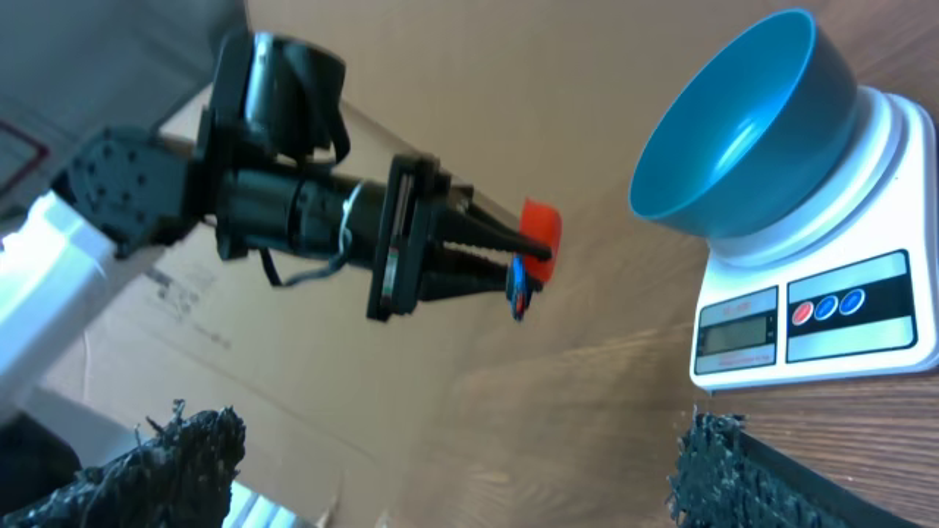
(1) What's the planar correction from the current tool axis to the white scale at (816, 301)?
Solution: 20.8 cm to the right, 6.7 cm down.
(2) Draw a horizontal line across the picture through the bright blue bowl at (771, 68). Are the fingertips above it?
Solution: No.
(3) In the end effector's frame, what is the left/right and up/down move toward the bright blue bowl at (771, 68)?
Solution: 23.1 cm to the right, 5.6 cm up.
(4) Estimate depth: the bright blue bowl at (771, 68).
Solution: ~36.0 cm.
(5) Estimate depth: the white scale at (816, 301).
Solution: ~28.1 cm.
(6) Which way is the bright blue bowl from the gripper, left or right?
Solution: Right.
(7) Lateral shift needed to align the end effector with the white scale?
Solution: 20.8 cm to the right.
